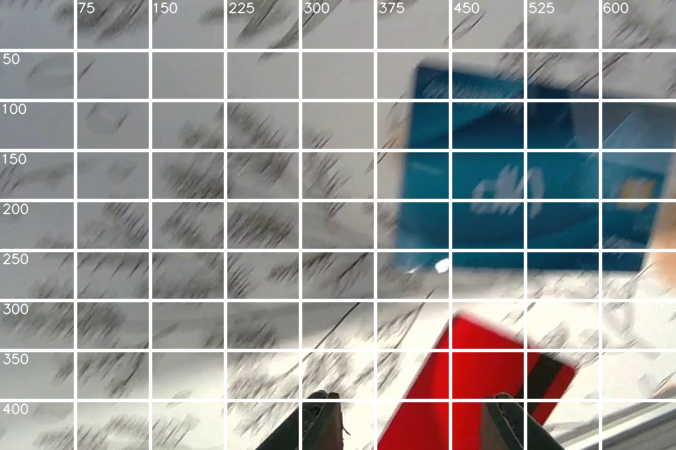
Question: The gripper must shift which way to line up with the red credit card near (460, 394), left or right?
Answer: right

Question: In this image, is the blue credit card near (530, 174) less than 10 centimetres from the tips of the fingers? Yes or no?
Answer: yes

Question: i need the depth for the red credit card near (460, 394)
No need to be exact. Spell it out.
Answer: fourteen centimetres

